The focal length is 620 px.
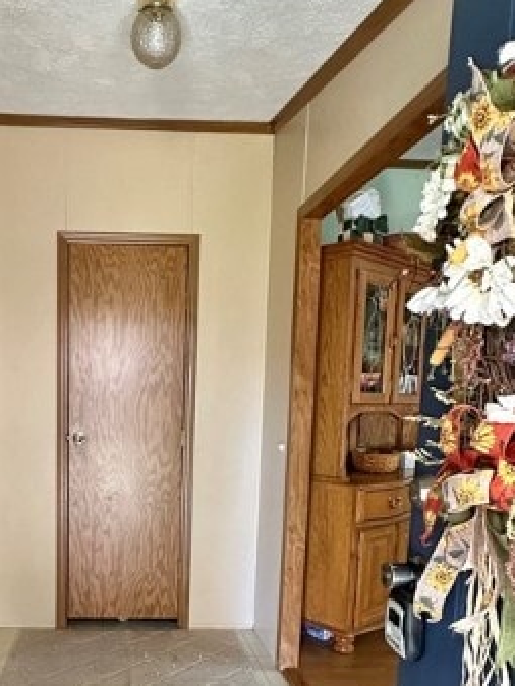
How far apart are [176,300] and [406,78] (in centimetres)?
152

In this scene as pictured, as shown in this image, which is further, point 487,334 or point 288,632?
point 288,632

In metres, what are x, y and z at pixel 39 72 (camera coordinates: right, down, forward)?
(-0.92, -1.08, 2.68)

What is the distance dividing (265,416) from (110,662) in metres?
1.50

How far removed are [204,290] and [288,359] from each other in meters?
0.62

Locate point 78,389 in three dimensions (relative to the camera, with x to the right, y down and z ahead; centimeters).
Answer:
(-96, 25, 320)

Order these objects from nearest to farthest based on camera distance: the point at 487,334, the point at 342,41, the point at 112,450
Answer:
the point at 487,334 < the point at 342,41 < the point at 112,450

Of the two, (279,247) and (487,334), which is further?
(279,247)

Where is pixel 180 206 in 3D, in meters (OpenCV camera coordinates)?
(-0.43, -0.66, 3.38)

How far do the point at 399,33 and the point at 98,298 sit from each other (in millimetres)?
1715

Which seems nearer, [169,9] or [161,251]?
[169,9]

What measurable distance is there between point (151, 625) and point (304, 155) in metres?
2.47

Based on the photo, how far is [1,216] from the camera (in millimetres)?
3157

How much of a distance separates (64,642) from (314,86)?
2.80m

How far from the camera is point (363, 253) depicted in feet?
10.6

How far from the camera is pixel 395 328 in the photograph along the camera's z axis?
3461 millimetres

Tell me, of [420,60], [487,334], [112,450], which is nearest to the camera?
[487,334]

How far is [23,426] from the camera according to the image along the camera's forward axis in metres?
3.11

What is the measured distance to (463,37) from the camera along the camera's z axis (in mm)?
1266

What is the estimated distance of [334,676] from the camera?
2822mm

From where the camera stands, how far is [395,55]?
2.31m

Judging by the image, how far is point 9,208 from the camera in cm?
317

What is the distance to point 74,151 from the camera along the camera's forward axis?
10.7 ft
